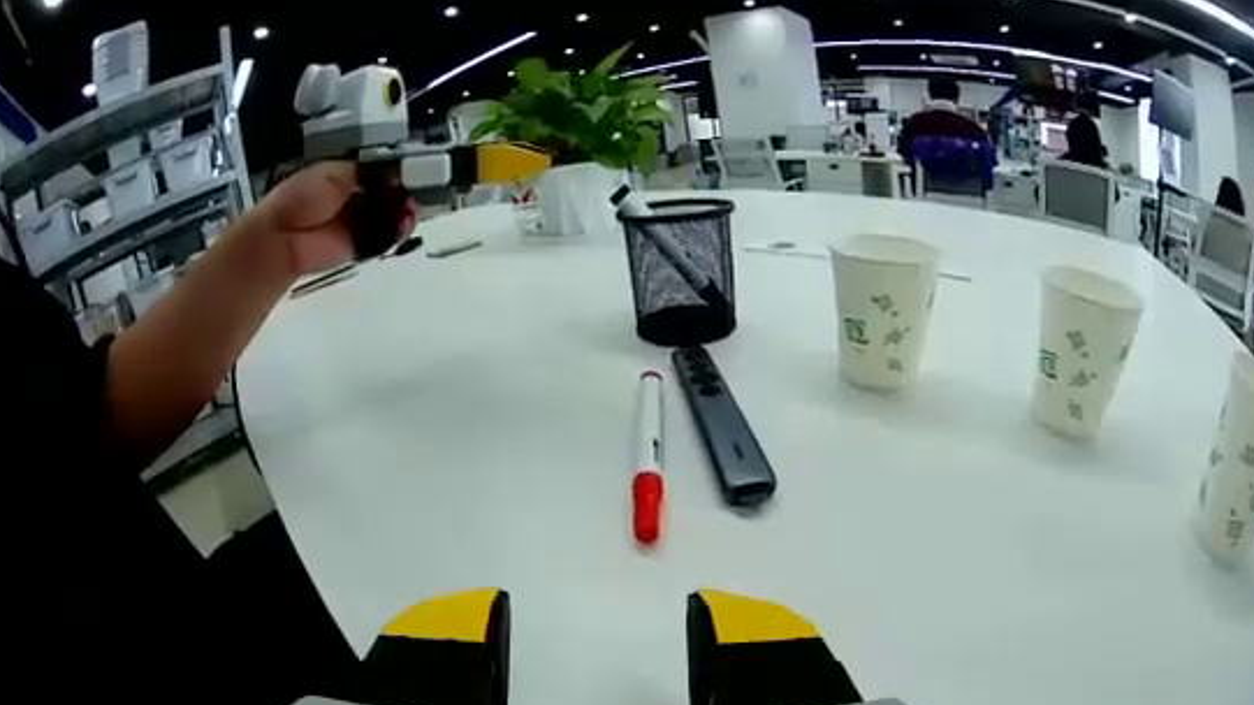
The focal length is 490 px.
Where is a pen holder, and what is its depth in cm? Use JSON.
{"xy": [680, 258], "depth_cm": 32.9}
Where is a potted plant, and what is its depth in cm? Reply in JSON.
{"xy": [594, 119], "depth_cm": 69.2}
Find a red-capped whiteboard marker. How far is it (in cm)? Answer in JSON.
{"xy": [650, 388], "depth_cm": 27.8}
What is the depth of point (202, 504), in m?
1.51
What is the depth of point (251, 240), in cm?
28.0
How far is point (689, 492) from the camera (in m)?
0.22
